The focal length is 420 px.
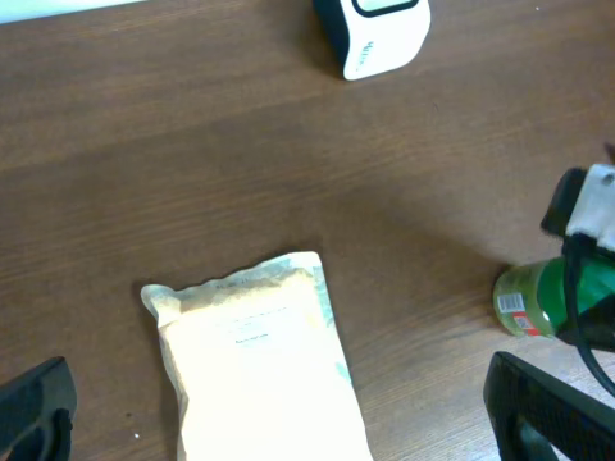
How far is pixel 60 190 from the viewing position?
1.129 feet

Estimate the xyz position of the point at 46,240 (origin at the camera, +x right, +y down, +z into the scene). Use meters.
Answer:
(-0.217, 0.008, 0.331)

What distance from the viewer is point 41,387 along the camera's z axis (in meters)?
0.080

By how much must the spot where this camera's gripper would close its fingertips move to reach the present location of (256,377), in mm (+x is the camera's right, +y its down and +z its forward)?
(-33, 79, 224)

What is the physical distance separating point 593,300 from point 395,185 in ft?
0.617

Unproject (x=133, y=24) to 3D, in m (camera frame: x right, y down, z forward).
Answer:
(-0.173, -0.204, 0.401)

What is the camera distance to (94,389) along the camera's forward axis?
0.310 meters

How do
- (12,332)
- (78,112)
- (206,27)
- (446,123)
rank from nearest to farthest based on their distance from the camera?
(12,332), (78,112), (206,27), (446,123)

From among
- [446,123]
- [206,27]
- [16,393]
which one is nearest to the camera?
[16,393]

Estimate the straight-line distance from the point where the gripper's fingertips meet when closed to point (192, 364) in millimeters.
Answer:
237

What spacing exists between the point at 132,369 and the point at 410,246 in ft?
0.870

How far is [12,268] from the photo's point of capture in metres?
0.320

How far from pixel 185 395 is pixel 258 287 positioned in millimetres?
98

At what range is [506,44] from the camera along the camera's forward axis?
19.46 inches

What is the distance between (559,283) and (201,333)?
27.4cm

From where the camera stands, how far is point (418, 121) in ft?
1.441

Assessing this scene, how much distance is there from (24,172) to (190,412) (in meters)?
0.246

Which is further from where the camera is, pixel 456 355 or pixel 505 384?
pixel 456 355

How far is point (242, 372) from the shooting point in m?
0.317

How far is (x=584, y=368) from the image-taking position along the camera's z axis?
0.403m

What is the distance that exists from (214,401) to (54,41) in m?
0.360

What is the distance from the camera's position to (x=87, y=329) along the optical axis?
0.320 meters

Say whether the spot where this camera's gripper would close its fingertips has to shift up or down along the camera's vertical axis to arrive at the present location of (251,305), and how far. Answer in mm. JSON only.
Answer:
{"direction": "down", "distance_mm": 26}

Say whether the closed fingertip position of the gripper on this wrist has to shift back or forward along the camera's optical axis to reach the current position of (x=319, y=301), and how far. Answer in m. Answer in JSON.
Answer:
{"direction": "forward", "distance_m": 0.255}

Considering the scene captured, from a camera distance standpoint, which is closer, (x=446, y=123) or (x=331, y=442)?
(x=331, y=442)

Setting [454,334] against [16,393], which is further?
[454,334]

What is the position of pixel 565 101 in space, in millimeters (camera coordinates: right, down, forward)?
(293, -147, 489)
